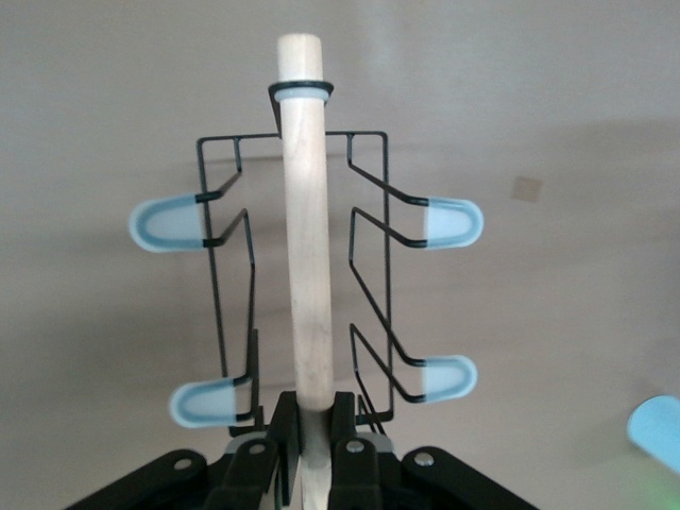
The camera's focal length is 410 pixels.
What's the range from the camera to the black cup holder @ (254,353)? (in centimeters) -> It's 42.0 cm away.
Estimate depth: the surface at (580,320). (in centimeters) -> Roughly 47.2 cm.
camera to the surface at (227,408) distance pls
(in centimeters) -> Close to 16.2 cm.
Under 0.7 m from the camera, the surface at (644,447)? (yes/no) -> Yes
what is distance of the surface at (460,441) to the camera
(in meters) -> Maybe 0.499 m.
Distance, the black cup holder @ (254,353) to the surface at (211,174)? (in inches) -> Somewhere around 7.1 in.
